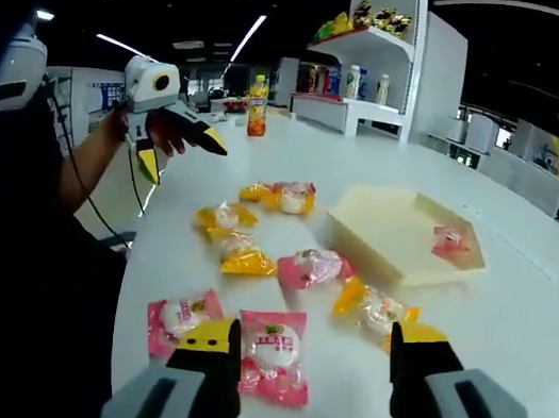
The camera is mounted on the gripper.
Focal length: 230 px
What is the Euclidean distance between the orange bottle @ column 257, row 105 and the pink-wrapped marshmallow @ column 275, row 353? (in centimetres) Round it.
73
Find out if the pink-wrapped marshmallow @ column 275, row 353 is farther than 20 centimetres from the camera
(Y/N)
N
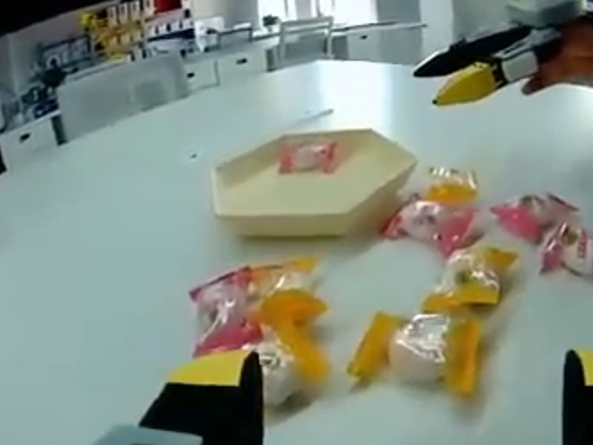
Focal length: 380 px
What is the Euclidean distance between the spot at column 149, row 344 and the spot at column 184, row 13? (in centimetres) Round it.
730
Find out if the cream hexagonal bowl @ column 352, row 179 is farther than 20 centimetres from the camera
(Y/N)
Y
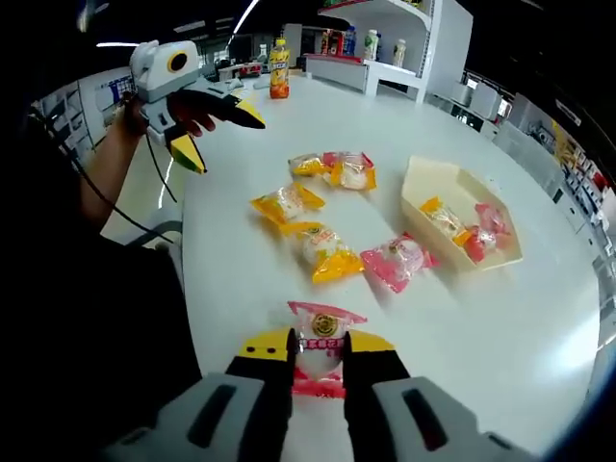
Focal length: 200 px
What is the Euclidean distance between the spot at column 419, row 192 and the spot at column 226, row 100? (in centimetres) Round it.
28
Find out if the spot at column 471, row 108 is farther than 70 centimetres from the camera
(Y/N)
Y
